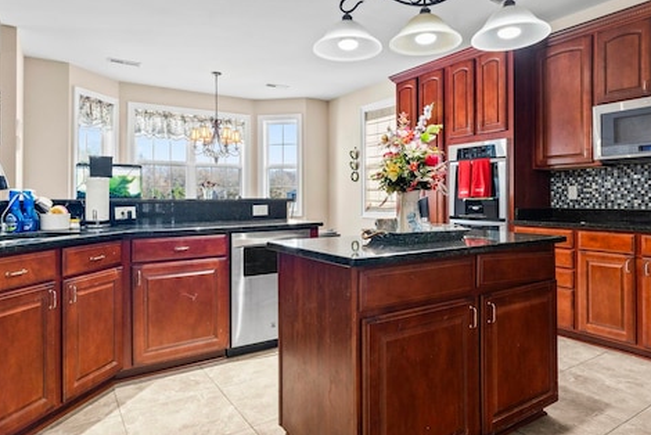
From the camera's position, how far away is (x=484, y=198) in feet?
12.9

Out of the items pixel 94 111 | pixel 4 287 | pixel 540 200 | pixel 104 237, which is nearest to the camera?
pixel 4 287

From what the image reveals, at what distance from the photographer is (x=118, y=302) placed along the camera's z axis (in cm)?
282

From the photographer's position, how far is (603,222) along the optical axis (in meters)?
3.43

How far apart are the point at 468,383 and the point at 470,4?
293 centimetres

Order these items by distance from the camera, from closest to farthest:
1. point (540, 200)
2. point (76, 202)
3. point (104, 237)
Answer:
point (104, 237) → point (76, 202) → point (540, 200)

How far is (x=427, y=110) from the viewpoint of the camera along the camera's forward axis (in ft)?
6.61

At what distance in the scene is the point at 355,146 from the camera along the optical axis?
652 centimetres

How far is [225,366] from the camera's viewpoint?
3143 millimetres

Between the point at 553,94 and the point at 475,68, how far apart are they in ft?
2.48

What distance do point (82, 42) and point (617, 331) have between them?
17.9 ft

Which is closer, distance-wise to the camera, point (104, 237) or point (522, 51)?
point (104, 237)

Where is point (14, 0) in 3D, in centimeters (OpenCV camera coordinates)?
(-247, -174, 362)

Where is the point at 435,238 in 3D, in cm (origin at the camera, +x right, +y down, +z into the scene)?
(51, 10, 200)

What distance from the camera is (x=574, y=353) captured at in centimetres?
313

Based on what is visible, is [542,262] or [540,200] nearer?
[542,262]

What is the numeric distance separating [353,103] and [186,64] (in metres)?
2.41

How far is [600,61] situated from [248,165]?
201 inches

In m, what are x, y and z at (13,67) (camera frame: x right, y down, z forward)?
(-2.89, -1.40, 4.24)

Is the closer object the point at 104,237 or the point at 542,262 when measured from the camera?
the point at 542,262

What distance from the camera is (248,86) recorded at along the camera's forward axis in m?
6.28

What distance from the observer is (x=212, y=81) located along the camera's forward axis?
602cm

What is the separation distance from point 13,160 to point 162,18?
1945 millimetres
